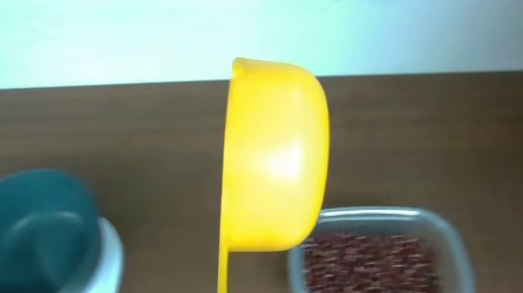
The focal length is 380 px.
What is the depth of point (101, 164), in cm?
55.2
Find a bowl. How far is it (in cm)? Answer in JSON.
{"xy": [359, 220], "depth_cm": 39.5}
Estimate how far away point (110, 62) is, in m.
0.613
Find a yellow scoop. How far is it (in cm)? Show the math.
Location: (276, 150)
Endpoints: (222, 197), (321, 202)
Span in pixels = sqrt((321 - 222)**2 + (202 - 197)**2) = 99 px
Actual span ~ 2.5 cm
Distance from the camera = focal length * actual span / span in pixels = 380 * 2.5 / 99 = 9.6 cm
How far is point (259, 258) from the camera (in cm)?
45.1
